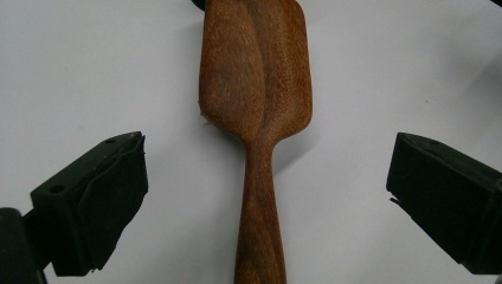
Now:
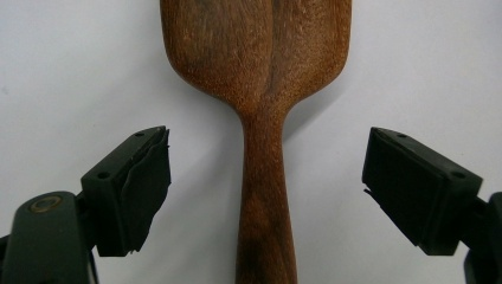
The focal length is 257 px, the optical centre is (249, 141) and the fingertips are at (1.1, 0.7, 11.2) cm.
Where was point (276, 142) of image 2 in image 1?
[268, 161]
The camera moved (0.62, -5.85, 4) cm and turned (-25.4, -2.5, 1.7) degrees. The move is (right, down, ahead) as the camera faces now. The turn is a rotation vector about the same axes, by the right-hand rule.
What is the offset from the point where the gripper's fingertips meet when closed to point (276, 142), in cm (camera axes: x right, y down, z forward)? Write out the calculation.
In image 1: (268, 161)
Lens distortion: small
Without the rotation = (268, 161) rotated by (25.4, 2.5, -1.7) degrees = (280, 42)
Parallax in y = 42 − 142 = -100 px
Pixels from centre = 42 − 141 = -99 px
Depth = (focal length × move down − pixels from centre × move ahead) / parallax = (257 × (-5.85) − (-99) × 4) / (-100) = (-1503.45 − (-396)) / (-100) = -1107.45 / (-100) = 11.1 cm
Right of the camera = (x − centre x) × depth / focal length = (276 − 249) × 11.1 / 257 = 1.2 cm
Down from the camera = (y − centre y) × depth / focal length = (142 − 141) × 11.1 / 257 = 0.0 cm
From the fingertips = (right, down, depth) − fingertips = (1.2, 0.0, 11.1) − (1.1, 0.7, 11.2) = (0.1, -0.7, -0.1) cm
Between the fingers? yes
